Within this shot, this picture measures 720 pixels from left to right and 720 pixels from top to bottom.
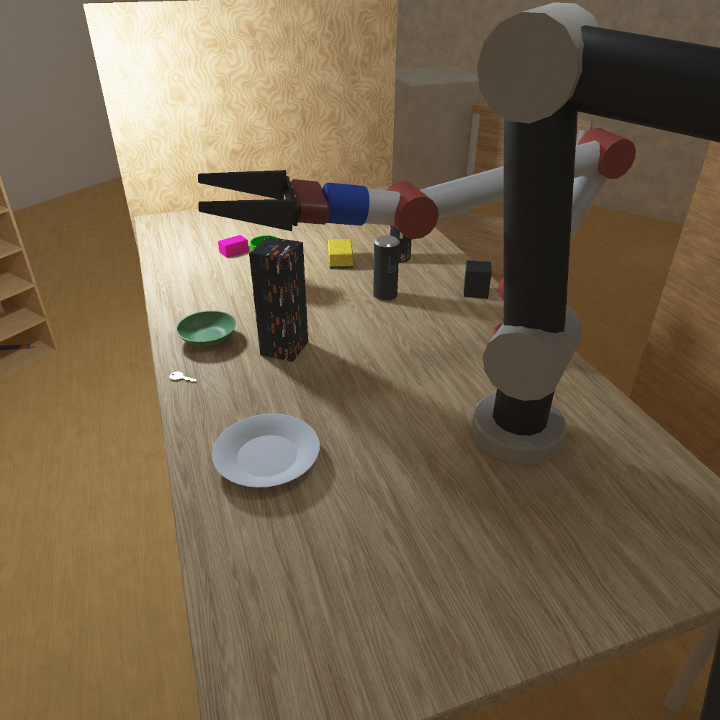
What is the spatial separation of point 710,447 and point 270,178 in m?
1.368

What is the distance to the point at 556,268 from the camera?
792 mm

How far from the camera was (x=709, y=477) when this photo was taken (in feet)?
2.999

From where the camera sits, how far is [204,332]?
1.234 meters

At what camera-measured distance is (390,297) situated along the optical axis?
52.68 inches

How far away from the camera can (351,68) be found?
67.60 inches

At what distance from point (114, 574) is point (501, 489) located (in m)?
1.137

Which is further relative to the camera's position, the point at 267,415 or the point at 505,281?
the point at 267,415

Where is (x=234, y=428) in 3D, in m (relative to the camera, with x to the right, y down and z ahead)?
(-0.199, 0.108, 0.977)

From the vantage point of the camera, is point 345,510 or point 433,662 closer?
point 433,662

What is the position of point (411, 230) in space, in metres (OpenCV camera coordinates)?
(0.076, -0.191, 0.907)

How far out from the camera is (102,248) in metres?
3.187

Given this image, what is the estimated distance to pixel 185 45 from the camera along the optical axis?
155.4 centimetres

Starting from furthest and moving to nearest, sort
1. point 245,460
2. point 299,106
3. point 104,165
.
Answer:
1. point 104,165
2. point 299,106
3. point 245,460

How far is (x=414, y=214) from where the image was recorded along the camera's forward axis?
89.4cm

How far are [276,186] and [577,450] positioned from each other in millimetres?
612

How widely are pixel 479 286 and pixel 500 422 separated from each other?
18.48 inches
